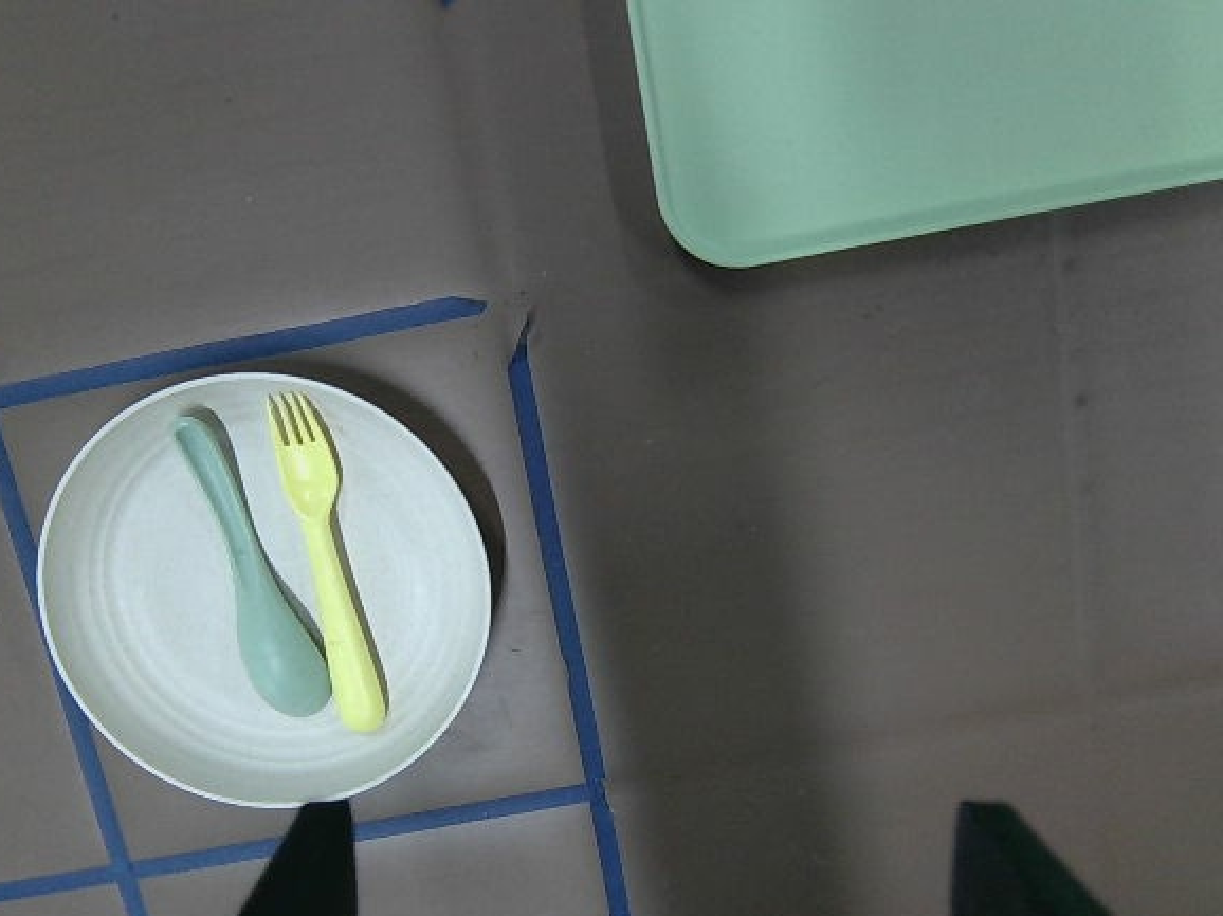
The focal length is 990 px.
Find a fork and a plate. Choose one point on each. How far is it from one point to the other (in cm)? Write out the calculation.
Fork: at (307, 466), depth ≈ 44.1 cm
Plate: at (134, 565), depth ≈ 46.1 cm
Difference across the image ≈ 9.8 cm
Depth difference = 46.1 - 44.1 = 2.0 cm
Distance = sqrt(difference across the image^2 + depth difference^2) = sqrt(9.8^2 + 2.0^2) = 10.0 cm
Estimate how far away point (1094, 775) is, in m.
0.49
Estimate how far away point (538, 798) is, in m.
0.49
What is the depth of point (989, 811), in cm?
13.0
